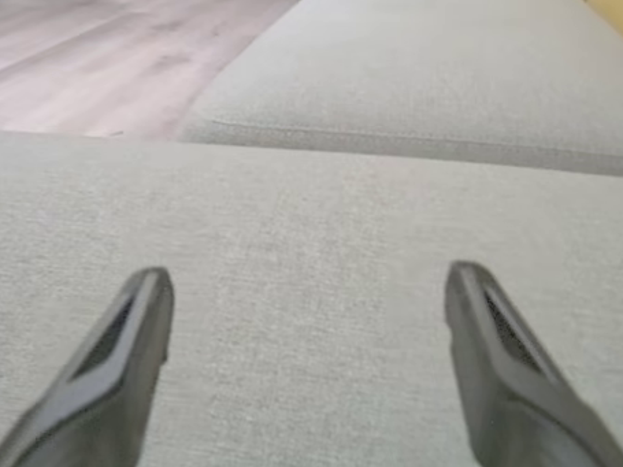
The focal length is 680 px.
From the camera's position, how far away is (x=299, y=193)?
15.66 inches

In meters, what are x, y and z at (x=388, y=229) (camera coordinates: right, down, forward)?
(0.041, -0.002, 0.360)

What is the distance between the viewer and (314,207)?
38.2cm

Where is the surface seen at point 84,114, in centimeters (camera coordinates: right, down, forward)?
(-57.7, -30.2, 169.7)

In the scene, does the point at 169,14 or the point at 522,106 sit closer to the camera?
the point at 522,106

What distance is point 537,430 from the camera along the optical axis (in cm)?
7.6

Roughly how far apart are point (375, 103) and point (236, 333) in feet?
1.432

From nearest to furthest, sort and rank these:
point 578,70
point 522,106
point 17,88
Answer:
point 522,106, point 578,70, point 17,88

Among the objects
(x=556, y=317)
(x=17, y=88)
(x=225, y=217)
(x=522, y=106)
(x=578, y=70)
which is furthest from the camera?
(x=17, y=88)

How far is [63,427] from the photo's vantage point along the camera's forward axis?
0.078m

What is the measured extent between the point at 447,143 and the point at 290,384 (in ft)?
1.390

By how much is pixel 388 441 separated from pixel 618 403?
0.090 metres

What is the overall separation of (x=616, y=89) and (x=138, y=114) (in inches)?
49.44

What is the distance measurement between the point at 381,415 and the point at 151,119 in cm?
153.1

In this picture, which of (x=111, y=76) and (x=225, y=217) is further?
(x=111, y=76)

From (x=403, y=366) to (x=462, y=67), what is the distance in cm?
53.2

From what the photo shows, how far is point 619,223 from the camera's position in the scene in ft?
1.262

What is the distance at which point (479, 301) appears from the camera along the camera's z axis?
9.7cm

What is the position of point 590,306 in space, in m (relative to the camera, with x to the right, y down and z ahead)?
(0.125, 0.033, 0.304)

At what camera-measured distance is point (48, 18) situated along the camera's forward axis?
8.835 feet

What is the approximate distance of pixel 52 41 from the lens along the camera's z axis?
232.6 cm

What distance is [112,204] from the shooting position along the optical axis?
14.79 inches

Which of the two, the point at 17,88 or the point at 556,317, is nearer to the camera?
the point at 556,317
